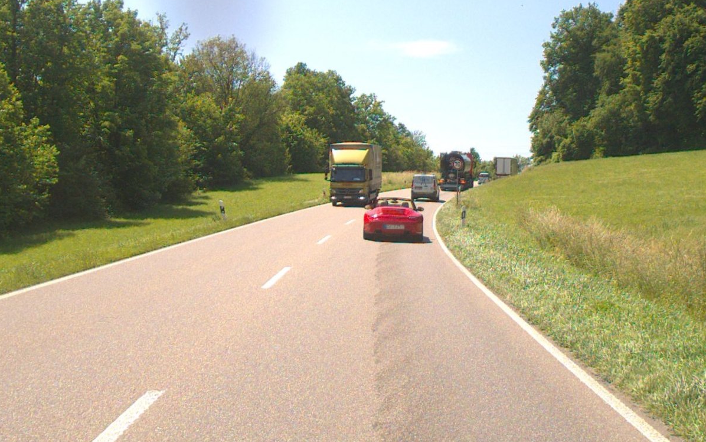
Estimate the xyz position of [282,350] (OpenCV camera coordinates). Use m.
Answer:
(-0.69, 1.20, 9.38)

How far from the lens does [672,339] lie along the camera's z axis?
895cm

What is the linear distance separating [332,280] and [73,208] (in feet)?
160

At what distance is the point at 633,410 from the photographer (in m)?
6.90

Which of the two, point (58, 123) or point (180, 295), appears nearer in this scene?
point (180, 295)

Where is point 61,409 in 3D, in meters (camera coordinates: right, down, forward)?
(-2.05, 1.26, 6.84)

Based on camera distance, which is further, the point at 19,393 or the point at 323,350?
the point at 323,350

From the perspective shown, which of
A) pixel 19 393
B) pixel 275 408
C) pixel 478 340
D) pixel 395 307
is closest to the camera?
pixel 275 408

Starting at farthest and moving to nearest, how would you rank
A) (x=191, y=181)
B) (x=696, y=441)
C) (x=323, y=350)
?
1. (x=191, y=181)
2. (x=323, y=350)
3. (x=696, y=441)

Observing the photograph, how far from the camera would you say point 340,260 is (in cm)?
2125

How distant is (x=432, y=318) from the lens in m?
12.0

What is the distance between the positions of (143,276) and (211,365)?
8720mm

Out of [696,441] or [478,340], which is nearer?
[696,441]

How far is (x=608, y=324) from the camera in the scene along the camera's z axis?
10246 mm

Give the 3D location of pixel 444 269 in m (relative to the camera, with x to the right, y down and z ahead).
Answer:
(1.89, 0.95, 19.63)

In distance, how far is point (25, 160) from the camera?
5202 centimetres

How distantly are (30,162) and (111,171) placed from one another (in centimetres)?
1855

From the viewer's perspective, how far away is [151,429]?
6.19m

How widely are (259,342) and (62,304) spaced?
14.0ft

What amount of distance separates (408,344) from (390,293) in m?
4.82

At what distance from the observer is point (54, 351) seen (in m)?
9.24

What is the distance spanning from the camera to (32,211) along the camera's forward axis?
57920 millimetres

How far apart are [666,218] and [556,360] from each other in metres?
32.3
